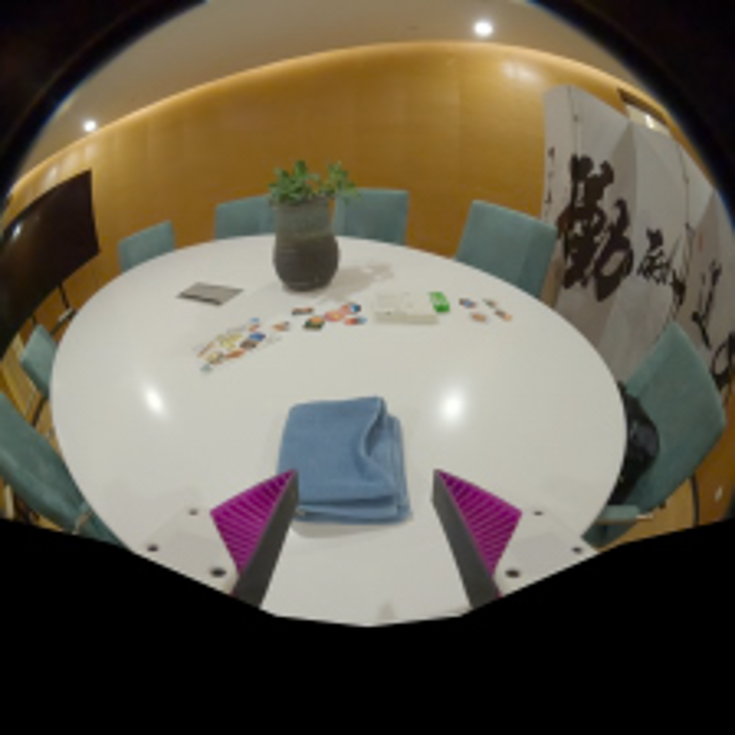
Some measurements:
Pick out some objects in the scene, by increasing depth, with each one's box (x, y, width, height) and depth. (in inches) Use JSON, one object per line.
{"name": "folded blue towel", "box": [279, 397, 131, 128], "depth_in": 15.0}
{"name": "green plant", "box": [269, 161, 89, 42], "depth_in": 24.1}
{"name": "colorful sticker", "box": [305, 315, 20, 16], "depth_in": 27.8}
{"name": "dark plant pot", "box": [272, 197, 66, 95], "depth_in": 28.8}
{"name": "gray notebook", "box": [180, 282, 63, 23], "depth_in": 34.8}
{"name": "teal chair", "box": [456, 200, 102, 99], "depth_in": 45.1}
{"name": "teal chair", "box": [335, 190, 75, 56], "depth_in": 61.4}
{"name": "teal chair", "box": [217, 197, 59, 43], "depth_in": 64.2}

